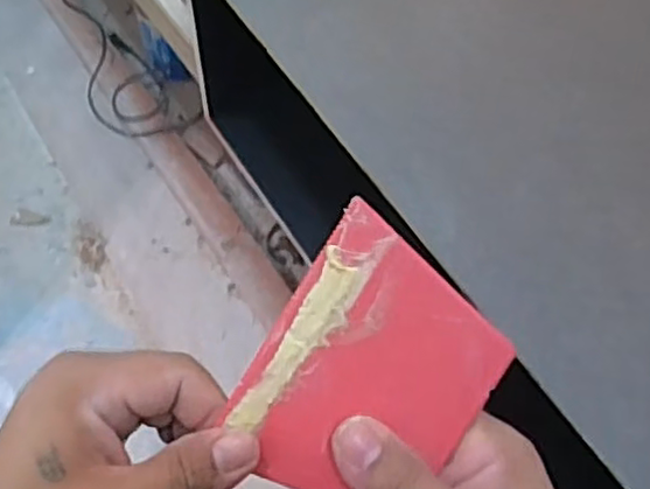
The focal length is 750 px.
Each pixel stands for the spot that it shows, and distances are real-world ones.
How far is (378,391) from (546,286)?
31.0 centimetres

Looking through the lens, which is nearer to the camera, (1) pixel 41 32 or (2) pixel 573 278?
(2) pixel 573 278

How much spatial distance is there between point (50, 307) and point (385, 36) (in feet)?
3.315

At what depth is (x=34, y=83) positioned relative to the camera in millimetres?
1677

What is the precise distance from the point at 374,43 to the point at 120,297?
93.4 centimetres

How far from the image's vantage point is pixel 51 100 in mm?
1649

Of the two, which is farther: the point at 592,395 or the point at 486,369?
the point at 592,395

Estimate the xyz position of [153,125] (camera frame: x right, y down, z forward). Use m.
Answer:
(-0.373, -0.259, 1.608)

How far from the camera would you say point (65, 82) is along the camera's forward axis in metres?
1.666

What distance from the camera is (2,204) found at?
60.65 inches

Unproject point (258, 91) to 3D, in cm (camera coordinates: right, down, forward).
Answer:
(-8.5, -19.5, 94.2)

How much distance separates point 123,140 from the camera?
1.590 meters

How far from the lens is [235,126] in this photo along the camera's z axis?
0.997m

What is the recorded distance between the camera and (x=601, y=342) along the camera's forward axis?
561 millimetres

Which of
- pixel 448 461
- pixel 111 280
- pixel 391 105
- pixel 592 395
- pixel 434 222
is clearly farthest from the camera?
pixel 111 280

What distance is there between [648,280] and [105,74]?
139.4 cm

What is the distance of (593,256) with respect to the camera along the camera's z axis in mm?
595

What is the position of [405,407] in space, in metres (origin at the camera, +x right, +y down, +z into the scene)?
(0.031, 0.063, 0.303)

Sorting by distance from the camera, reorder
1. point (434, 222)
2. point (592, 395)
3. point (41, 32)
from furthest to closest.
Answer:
point (41, 32) > point (434, 222) > point (592, 395)

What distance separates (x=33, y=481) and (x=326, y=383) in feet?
0.367

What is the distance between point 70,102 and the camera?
164.3cm

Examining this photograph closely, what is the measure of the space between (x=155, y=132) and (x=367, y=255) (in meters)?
1.378

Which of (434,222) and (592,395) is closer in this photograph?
(592,395)
